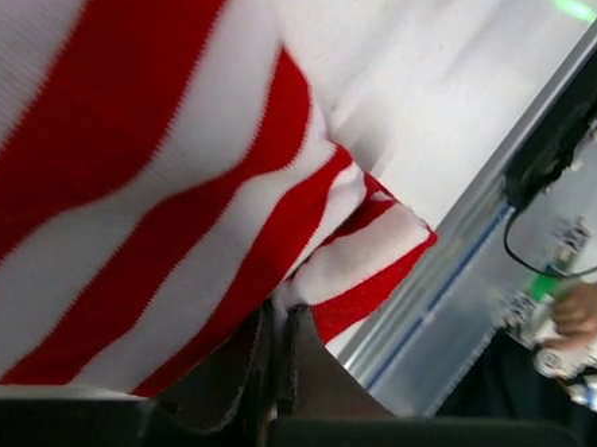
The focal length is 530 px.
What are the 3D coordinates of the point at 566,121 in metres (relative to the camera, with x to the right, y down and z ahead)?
(0.140, -0.053, 0.275)

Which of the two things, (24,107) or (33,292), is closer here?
(24,107)

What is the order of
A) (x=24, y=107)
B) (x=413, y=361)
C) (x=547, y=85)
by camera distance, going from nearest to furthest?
1. (x=24, y=107)
2. (x=547, y=85)
3. (x=413, y=361)

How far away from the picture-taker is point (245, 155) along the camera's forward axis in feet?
0.303

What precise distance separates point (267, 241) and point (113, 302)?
34mm

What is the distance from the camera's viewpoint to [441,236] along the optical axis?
0.859ft

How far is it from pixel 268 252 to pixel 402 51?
6.4 cm

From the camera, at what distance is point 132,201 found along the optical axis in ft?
0.280

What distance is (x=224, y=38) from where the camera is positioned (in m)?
0.077

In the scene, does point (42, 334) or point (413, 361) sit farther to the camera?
point (413, 361)

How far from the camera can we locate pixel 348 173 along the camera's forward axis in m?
0.126

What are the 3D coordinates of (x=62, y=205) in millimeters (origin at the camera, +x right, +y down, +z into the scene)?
(-34, -3, 77)

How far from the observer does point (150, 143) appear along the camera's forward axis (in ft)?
0.254

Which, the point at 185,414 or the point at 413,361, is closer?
the point at 185,414

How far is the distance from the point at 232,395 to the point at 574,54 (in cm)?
25.0

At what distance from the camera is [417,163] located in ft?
0.615

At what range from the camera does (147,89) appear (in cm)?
7.2

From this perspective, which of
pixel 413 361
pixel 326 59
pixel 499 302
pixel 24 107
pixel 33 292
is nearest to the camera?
pixel 24 107

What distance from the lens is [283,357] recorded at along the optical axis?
0.329ft

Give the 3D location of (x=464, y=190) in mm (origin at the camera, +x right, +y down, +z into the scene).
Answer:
(78, -15, 249)

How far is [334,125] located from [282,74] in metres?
0.045

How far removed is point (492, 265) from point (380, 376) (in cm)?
14.0

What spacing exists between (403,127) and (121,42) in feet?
0.362
